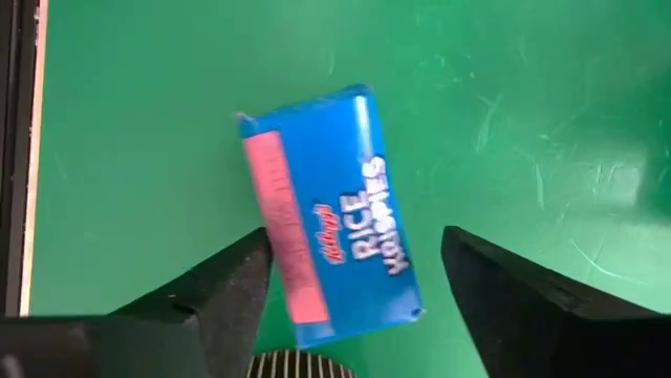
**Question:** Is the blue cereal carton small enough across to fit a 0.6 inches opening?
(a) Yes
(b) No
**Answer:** (b) No

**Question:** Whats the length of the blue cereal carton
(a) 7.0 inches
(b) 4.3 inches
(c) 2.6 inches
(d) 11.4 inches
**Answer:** (c) 2.6 inches

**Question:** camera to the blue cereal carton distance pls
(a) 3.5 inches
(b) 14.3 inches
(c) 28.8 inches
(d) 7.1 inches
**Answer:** (a) 3.5 inches

